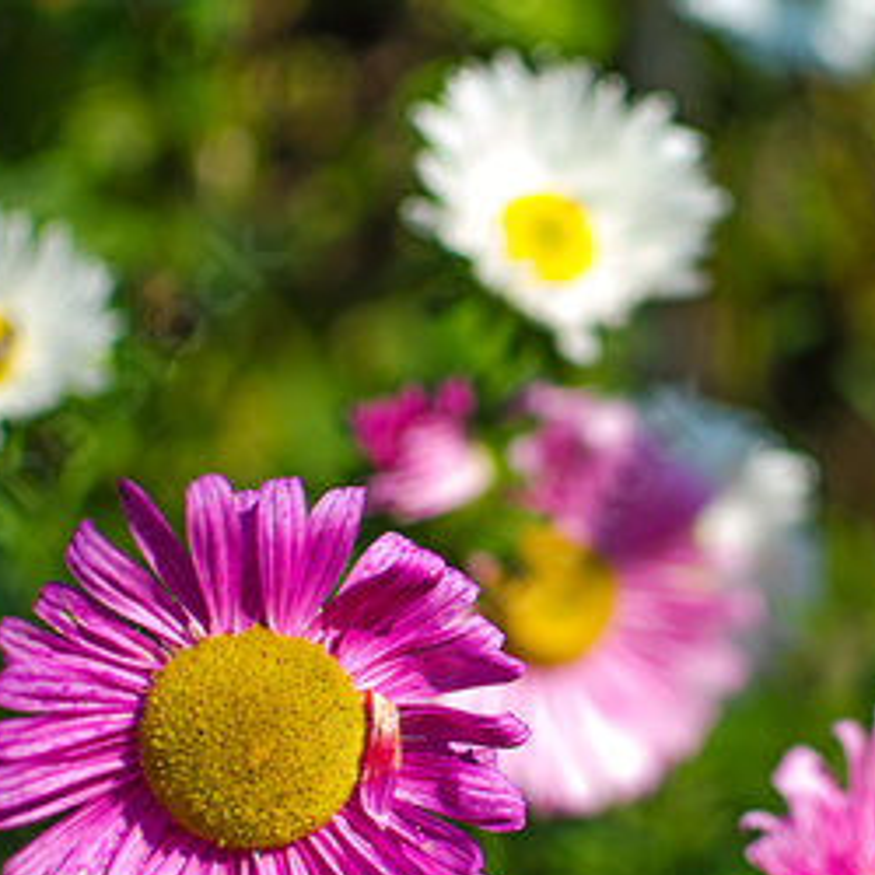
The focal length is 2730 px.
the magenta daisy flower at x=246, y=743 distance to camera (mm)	284
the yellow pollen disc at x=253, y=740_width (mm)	23
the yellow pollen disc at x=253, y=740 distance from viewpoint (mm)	284
